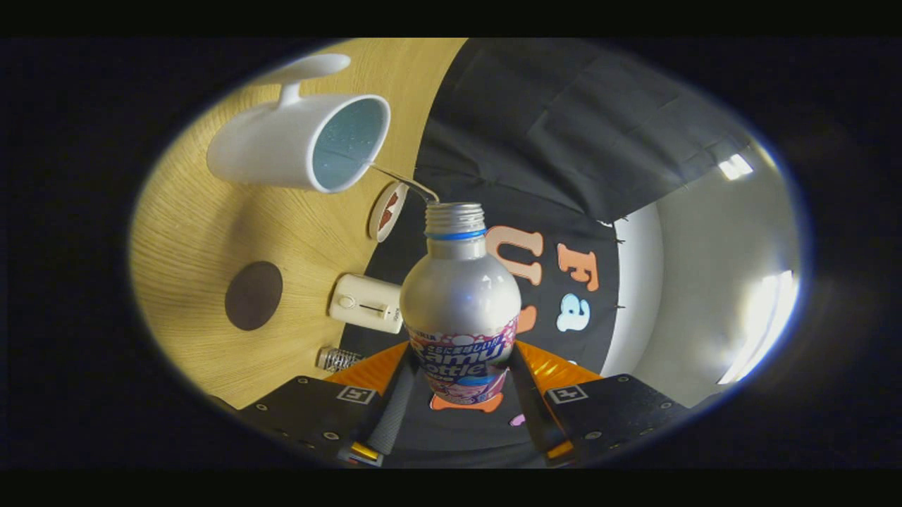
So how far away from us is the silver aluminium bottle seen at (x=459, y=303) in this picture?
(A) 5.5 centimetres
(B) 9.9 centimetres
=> B
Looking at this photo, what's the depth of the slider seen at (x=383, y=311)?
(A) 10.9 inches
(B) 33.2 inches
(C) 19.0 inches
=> C
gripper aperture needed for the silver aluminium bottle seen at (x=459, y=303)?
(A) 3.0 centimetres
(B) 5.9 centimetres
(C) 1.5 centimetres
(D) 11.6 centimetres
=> B
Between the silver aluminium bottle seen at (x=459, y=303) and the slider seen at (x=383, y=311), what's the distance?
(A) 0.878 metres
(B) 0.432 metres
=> B
